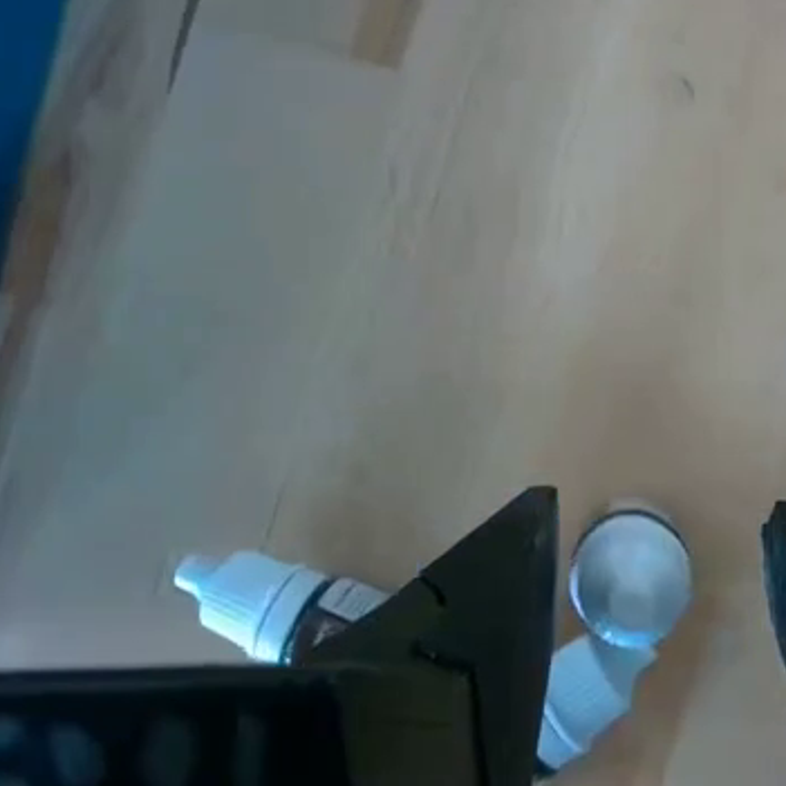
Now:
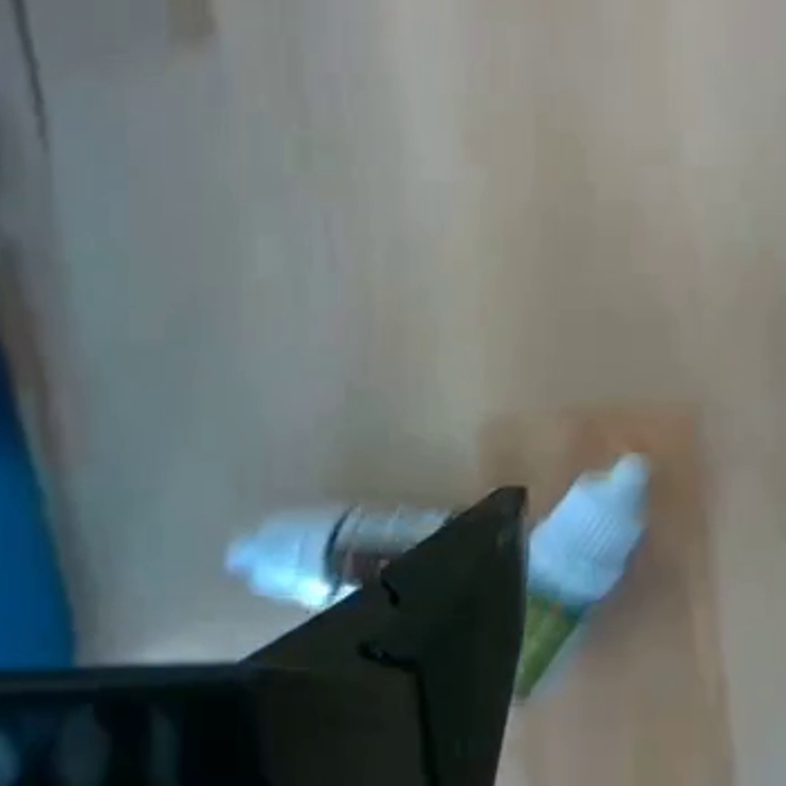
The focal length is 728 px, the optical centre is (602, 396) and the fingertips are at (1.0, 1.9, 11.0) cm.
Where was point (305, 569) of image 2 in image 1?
[273, 618]
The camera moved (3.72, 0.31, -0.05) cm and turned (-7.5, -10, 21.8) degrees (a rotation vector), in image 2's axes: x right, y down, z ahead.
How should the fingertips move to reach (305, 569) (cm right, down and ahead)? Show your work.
Same point in image 1: (273, 618)
Lens distortion: small
With the camera's turn undone = (273, 618) rotated by (7.5, 10, -21.8) degrees = (500, 584)
Shift in x = 500 - 305 = 195 px
Pixels from centre = 500 - 602 = -102 px
Depth = (focal length · move right - pixels from centre · move ahead) / shift = (728 · 3.72 - (-102) · (-0.05)) / 195 = (2708.16 - 5.1) / 195 = 2703.06 / 195 = 13.9 cm
Right of the camera = (x - centre x) · depth / focal length = (305 - 602) · 13.9 / 728 = -5.7 cm
Down from the camera = (y - centre y) · depth / focal length = (569 - 396) · 13.9 / 728 = 3.3 cm
Offset = (right, down, depth) - fingertips = (-5.7, 3.3, 13.9) - (1.0, 1.9, 11.0) = (-6.7, 1.4, 2.9) cm
Between the fingers? no
